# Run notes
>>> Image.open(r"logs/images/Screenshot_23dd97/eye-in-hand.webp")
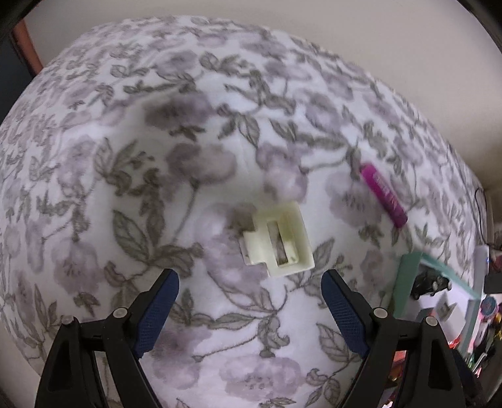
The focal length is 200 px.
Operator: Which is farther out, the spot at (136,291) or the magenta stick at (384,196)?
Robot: Comparing the spot at (136,291) with the magenta stick at (384,196), the object at greater depth is the magenta stick at (384,196).
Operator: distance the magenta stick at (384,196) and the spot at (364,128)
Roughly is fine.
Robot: The distance of the magenta stick at (384,196) from the spot at (364,128) is about 95 mm.
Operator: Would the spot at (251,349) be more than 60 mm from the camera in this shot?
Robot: Yes
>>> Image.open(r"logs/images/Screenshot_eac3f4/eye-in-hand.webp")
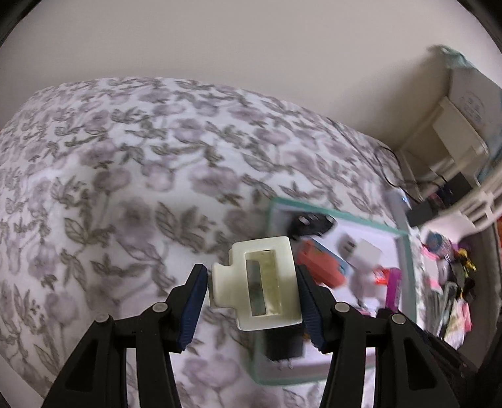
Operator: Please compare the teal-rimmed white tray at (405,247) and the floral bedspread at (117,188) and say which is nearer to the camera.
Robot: Of the teal-rimmed white tray at (405,247) and the floral bedspread at (117,188), nearest the camera position is the floral bedspread.
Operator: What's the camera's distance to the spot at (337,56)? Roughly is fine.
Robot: From the lens, the spot at (337,56) is about 359 mm away.
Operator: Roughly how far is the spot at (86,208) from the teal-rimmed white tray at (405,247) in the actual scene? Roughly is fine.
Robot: In the real scene, the spot at (86,208) and the teal-rimmed white tray at (405,247) are separated by 544 mm, point to point.
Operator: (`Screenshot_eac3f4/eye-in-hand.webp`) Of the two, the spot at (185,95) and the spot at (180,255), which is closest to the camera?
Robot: Between the spot at (185,95) and the spot at (180,255), the one that comes first in depth is the spot at (180,255).
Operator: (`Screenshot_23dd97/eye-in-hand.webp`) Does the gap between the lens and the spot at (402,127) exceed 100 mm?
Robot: Yes
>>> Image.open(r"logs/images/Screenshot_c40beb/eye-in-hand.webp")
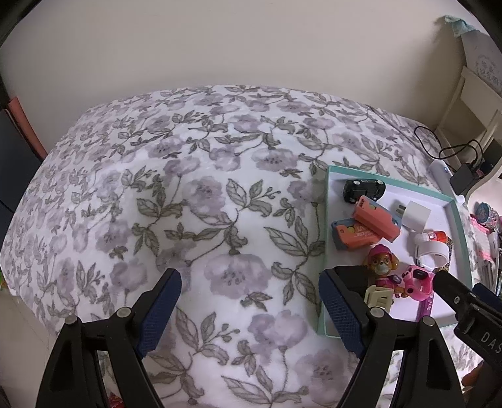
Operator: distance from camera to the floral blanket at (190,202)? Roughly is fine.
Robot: The scene depth at the floral blanket at (190,202) is 289 mm.
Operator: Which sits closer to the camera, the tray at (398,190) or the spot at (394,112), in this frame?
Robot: Of the spot at (394,112) and the tray at (398,190), the one nearer the lens is the tray at (398,190).
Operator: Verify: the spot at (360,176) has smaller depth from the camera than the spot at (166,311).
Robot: No
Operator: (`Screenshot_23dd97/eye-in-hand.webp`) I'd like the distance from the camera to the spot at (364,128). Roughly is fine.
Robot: The depth of the spot at (364,128) is 221 mm.
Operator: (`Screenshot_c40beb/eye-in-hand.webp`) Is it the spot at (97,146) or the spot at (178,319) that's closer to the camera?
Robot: Between the spot at (178,319) and the spot at (97,146), the nearer to the camera turns out to be the spot at (178,319).
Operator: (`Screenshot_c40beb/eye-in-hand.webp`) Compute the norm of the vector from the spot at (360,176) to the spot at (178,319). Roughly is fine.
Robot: Between the spot at (360,176) and the spot at (178,319), the distance is 323 mm.
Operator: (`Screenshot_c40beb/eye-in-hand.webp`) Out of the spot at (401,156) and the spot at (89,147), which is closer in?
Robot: Measured from the camera, the closer of the spot at (401,156) and the spot at (89,147) is the spot at (401,156).
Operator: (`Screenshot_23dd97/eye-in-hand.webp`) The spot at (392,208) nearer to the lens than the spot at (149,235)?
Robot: No
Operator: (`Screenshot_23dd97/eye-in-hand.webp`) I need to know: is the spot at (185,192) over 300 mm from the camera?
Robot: No
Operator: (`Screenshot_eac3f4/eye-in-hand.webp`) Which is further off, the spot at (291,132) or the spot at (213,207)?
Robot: Of the spot at (291,132) and the spot at (213,207), the camera is farther from the spot at (291,132).
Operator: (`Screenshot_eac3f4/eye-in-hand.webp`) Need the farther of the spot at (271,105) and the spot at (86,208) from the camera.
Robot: Of the spot at (271,105) and the spot at (86,208), the one farther from the camera is the spot at (271,105).
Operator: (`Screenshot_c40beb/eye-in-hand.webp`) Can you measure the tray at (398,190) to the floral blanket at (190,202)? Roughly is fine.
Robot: As the crow flies, the tray at (398,190) to the floral blanket at (190,202) is 341 mm.
